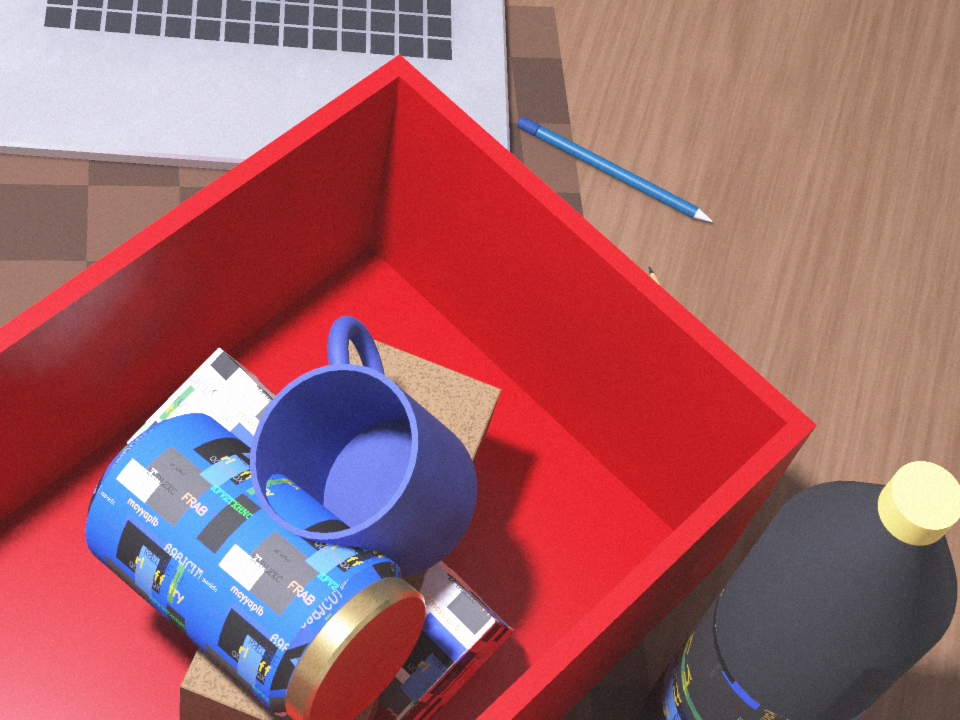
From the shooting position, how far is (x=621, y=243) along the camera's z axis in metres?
1.12

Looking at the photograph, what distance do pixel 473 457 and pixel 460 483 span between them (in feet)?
0.26

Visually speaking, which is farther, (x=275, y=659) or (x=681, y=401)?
(x=681, y=401)

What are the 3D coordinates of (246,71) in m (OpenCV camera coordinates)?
(-0.150, -0.186, 1.128)

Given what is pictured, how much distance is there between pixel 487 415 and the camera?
3.054 ft

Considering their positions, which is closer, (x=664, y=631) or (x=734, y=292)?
(x=664, y=631)

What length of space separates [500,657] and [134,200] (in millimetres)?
363

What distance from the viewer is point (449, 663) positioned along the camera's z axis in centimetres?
87.2

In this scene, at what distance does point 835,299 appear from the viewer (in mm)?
1126

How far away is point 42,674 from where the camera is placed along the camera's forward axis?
3.027ft

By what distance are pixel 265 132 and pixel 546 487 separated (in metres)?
0.29

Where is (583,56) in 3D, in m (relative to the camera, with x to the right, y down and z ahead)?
(0.071, -0.207, 1.194)

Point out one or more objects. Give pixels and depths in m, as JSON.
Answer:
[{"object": "pen", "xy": [611, 169], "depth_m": 1.140}, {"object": "jar", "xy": [252, 572], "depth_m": 0.785}]

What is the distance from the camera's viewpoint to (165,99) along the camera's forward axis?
1107 millimetres

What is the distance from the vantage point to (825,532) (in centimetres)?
73.8

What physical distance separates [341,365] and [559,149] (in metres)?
0.38

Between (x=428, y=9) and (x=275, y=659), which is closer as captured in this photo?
(x=275, y=659)

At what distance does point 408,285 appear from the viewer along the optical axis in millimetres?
1077
